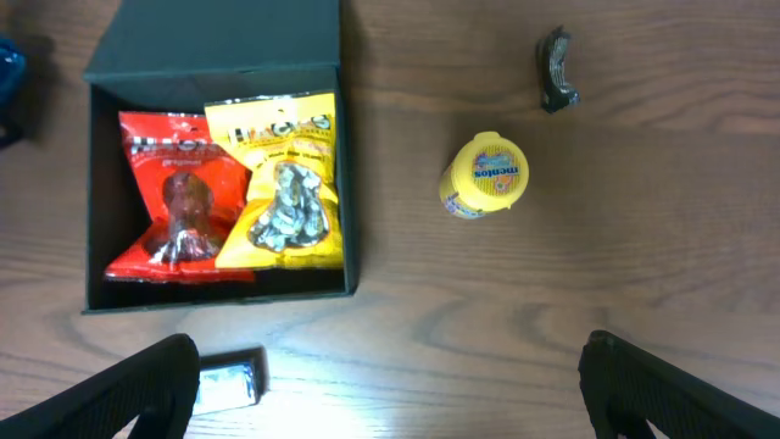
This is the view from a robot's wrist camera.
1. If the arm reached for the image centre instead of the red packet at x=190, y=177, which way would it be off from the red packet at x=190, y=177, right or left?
right
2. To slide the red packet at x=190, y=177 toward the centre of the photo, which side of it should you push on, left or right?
left
